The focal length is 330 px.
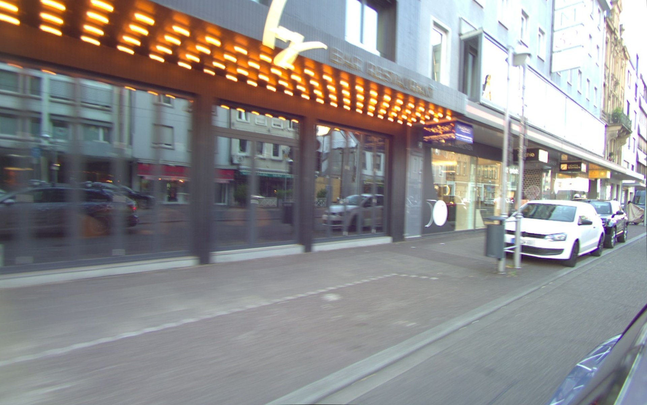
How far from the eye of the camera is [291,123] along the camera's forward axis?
25.8 ft

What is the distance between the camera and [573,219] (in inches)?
310

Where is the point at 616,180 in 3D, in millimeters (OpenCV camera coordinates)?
(27959, -1680, 31419)

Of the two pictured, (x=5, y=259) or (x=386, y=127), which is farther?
(x=386, y=127)

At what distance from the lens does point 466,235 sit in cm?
1174

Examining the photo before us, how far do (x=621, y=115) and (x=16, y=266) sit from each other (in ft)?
129

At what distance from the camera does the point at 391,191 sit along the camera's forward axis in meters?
9.78

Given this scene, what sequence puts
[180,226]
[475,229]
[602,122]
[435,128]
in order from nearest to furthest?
[180,226] → [435,128] → [475,229] → [602,122]

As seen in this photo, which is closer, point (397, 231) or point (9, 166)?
point (9, 166)

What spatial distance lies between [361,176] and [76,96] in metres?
7.79

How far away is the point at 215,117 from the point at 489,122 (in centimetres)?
785

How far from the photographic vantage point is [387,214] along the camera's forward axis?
983 centimetres

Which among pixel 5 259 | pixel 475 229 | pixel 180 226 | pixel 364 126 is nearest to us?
pixel 5 259

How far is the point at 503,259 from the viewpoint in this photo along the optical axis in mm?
7729

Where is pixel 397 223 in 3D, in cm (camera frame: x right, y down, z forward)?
(230, 71, 983)

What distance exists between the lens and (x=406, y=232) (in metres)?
10.2

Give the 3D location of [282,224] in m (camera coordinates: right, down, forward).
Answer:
(-0.85, 0.58, 7.81)

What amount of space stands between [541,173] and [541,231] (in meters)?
13.0

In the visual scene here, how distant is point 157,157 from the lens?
18.8ft

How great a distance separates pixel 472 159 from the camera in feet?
43.3

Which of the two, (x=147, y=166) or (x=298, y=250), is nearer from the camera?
(x=147, y=166)

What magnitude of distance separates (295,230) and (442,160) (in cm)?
1149

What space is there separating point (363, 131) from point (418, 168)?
2475mm
